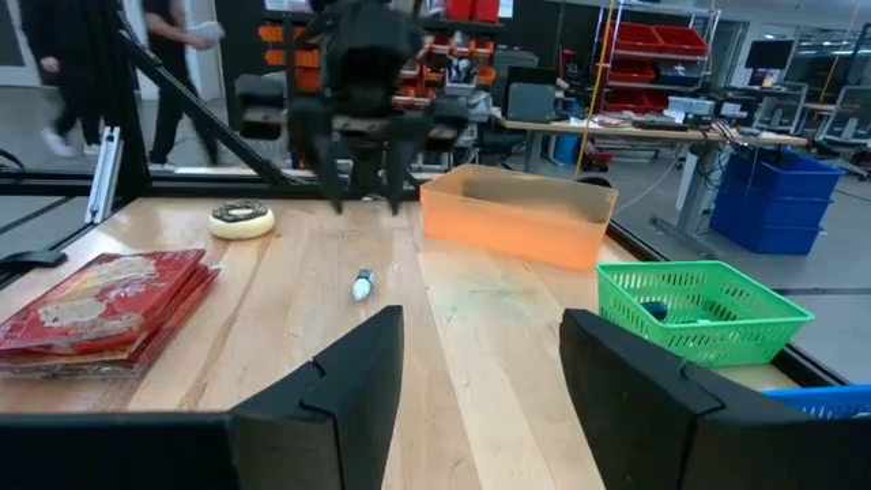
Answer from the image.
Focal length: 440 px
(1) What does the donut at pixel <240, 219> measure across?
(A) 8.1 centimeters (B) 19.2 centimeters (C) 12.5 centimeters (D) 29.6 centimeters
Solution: A
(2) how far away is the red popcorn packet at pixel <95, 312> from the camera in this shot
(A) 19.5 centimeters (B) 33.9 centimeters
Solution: B
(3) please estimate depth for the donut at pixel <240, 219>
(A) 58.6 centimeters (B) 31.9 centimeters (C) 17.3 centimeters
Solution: A
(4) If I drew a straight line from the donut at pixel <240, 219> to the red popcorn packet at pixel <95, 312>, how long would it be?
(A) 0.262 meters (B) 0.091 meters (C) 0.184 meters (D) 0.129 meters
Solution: A
